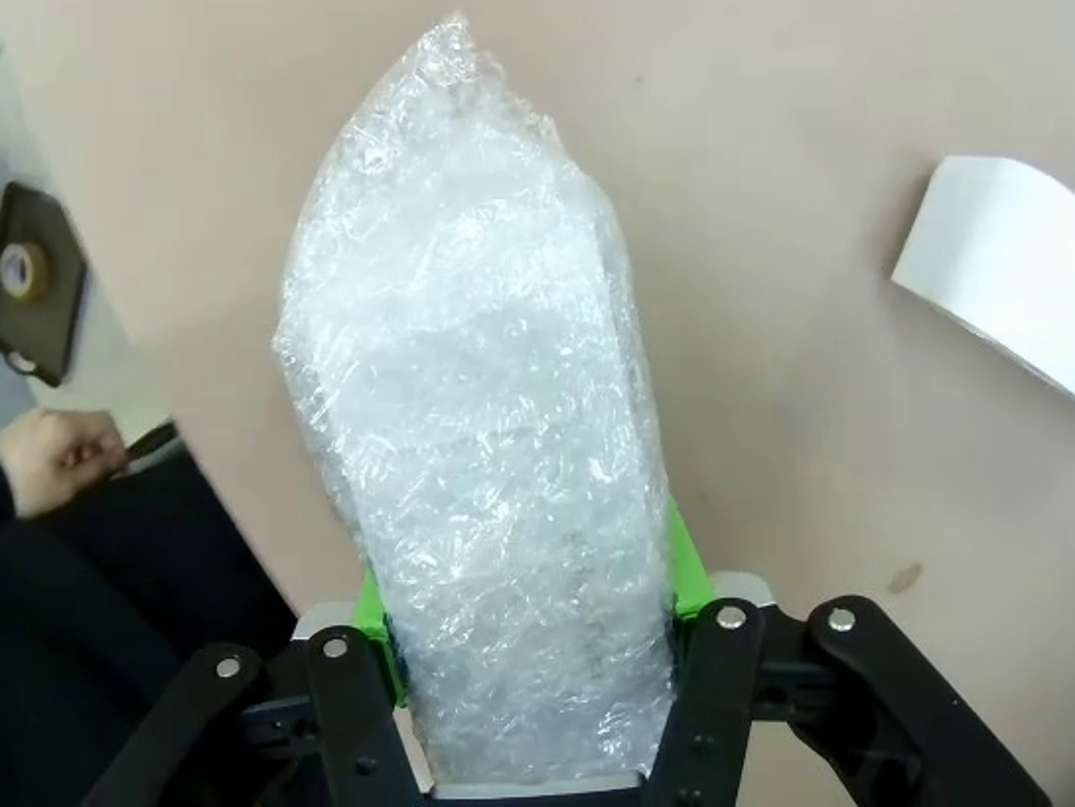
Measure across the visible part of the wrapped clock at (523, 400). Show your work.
Real size ≈ 5.3 cm
Endpoints: (307, 439), (647, 379)
Size in the image = √((647 − 307)² + (439 − 379)²) = 345 px
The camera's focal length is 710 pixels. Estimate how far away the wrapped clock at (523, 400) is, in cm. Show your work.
Depth = focal length × real size / size in the image = 710 × 5.3 / 345 = 10.9 cm
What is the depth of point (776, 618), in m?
0.105
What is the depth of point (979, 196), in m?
0.161
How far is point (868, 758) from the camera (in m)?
0.080
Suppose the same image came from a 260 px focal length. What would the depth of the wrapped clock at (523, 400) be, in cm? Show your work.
Depth = focal length × real size / size in the image = 260 × 5.3 / 345 = 4.0 cm
